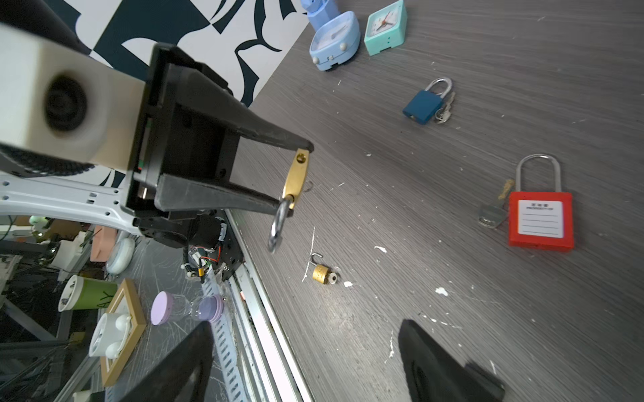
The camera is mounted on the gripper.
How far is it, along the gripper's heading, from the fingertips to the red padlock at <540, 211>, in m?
0.110 metres

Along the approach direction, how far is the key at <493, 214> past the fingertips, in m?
0.137 metres

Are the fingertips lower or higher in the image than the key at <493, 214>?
lower

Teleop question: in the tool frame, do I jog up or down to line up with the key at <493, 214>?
down

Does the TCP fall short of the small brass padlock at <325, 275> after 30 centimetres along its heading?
no

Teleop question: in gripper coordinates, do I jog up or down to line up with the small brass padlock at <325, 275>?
down

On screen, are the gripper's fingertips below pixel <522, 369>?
no

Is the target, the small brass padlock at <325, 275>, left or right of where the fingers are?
right

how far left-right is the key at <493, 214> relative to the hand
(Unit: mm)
191 millimetres right

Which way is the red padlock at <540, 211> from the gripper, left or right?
right

